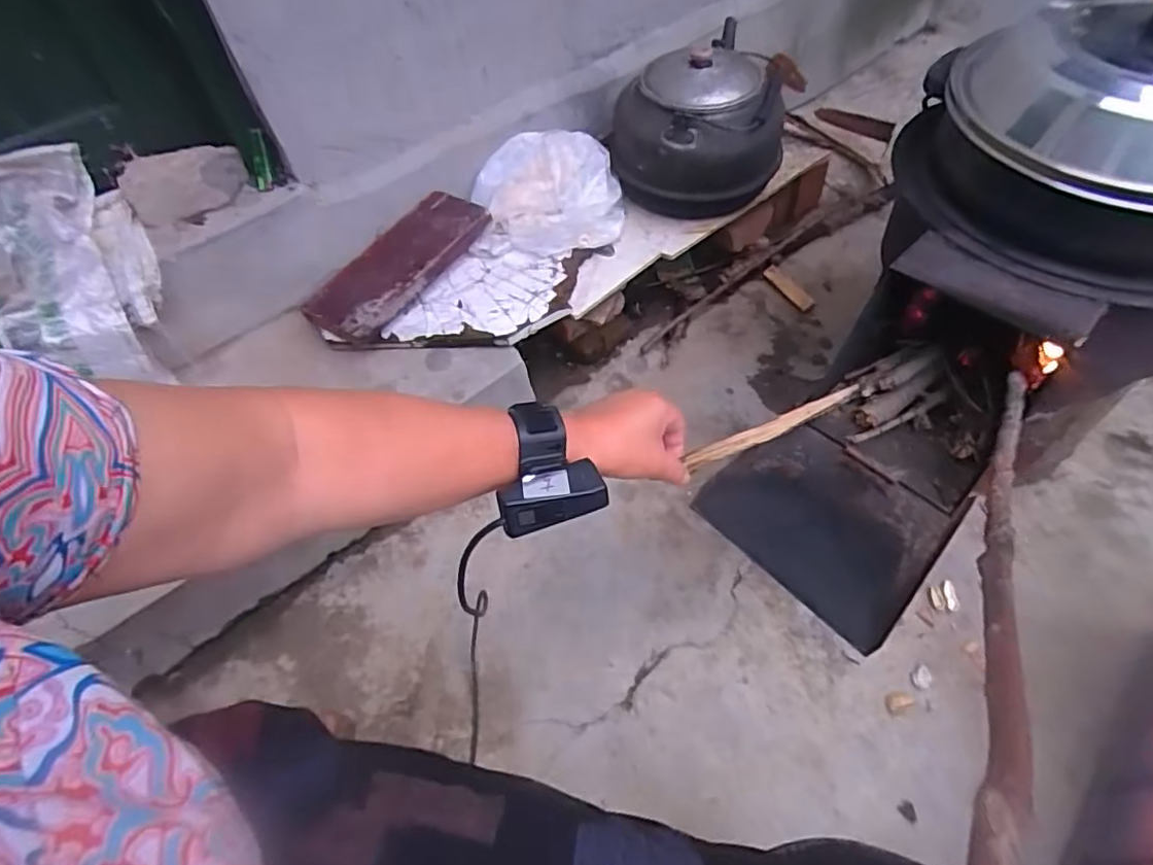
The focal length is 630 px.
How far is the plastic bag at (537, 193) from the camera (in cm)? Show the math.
Opposite edges: (470, 194), (622, 193)
Real span ≈ 23.5 cm
Apparent span = √((622 - 470)² + (194 - 193)²) = 152 px
Distance = focal length × real span / apparent span = 630 × 23.5 / 152 = 97.4 cm
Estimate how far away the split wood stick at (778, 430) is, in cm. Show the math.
Opposite edges: (684, 466), (857, 392)
Real span ≈ 18.5 cm
Apparent span = √((857 - 684)² + (466 - 392)²) = 188 px
Distance = focal length × real span / apparent span = 630 × 18.5 / 188 = 62.0 cm
